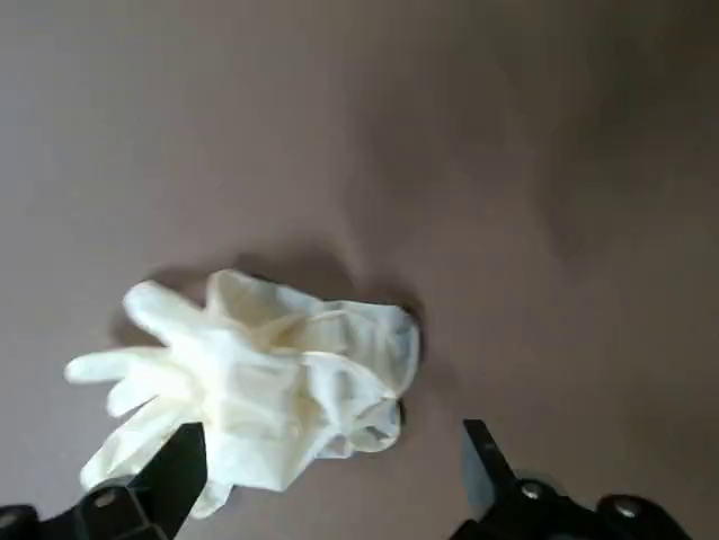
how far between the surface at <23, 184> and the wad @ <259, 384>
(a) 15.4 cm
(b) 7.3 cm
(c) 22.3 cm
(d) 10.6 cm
(a) 15.4 cm

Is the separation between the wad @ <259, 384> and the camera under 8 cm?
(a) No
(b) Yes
(a) No

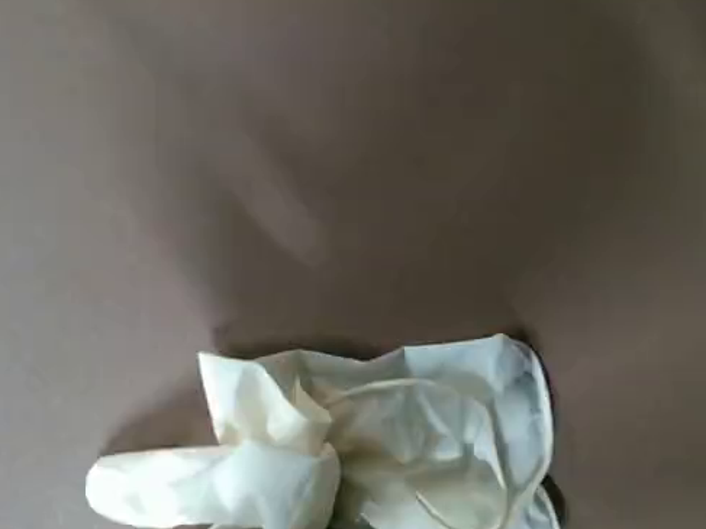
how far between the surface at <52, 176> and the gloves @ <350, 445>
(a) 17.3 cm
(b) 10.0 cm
(b) 10.0 cm

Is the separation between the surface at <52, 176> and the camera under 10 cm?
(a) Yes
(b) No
(b) No

